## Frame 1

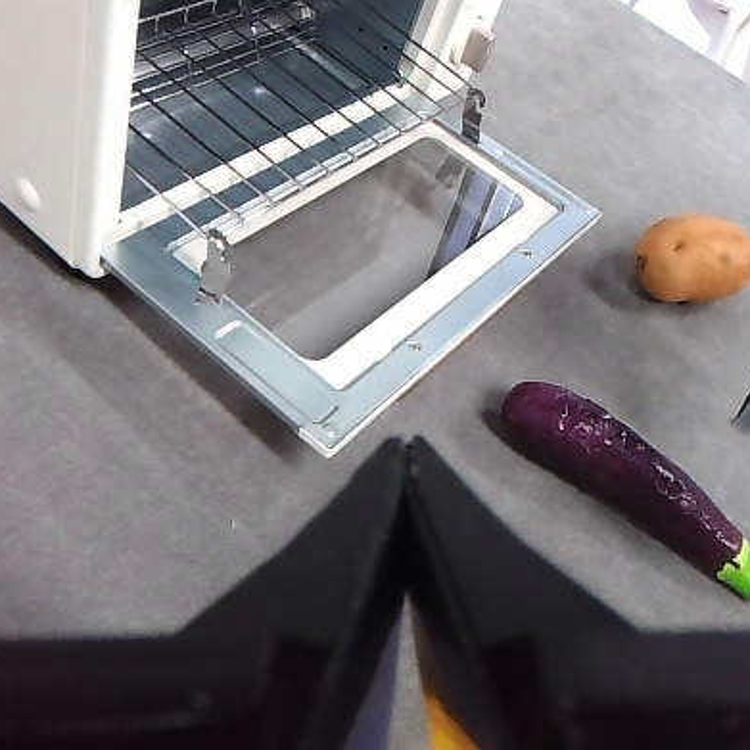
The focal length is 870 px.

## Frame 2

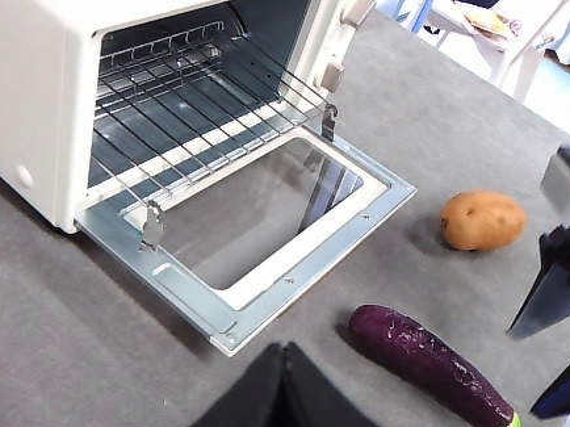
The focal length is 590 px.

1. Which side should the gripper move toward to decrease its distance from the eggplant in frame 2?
Right.
